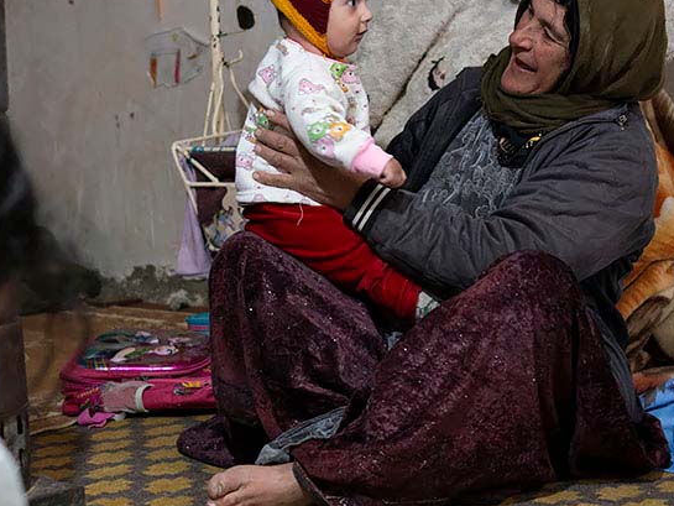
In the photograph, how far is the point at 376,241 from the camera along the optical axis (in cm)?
259

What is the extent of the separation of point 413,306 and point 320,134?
38 centimetres

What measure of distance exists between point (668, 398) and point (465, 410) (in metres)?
0.81

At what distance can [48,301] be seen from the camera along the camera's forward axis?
1040 millimetres

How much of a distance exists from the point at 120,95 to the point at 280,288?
8.82 ft

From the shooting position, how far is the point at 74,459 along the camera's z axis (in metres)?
2.94

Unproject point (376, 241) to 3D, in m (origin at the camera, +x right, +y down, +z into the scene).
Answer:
(0.07, -0.02, 2.59)

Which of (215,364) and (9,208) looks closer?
(9,208)

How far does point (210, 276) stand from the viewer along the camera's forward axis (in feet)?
8.92

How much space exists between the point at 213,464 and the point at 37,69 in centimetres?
298

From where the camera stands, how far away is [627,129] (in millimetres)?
2692

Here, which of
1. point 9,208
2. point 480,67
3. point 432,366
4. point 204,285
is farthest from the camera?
point 204,285

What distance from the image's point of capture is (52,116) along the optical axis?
5.39 m

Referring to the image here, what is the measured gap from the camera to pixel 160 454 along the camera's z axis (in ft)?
9.68

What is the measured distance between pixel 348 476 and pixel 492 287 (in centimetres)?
42

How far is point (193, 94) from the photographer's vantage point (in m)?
4.89

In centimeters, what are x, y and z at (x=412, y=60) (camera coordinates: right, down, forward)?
(20, -51, 370)

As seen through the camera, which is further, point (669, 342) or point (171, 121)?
point (171, 121)

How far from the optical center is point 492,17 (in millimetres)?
3628

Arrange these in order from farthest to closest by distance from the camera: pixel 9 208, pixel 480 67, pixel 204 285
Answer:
1. pixel 204 285
2. pixel 480 67
3. pixel 9 208

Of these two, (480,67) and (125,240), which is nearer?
(480,67)

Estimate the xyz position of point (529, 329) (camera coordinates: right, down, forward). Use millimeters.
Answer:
(337, 136, 2420)

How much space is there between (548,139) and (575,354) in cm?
45
